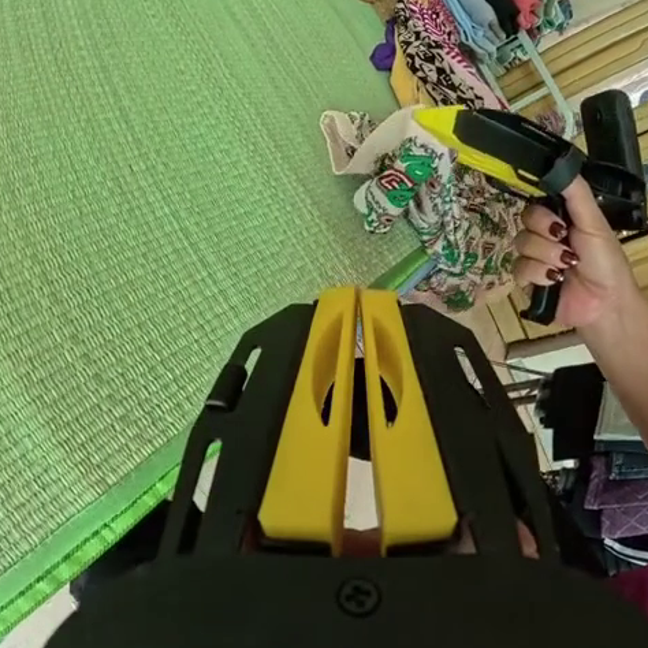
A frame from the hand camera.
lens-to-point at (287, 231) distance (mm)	433
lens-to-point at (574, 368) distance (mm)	1199
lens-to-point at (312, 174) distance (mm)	489
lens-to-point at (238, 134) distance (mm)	424
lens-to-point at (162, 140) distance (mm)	354
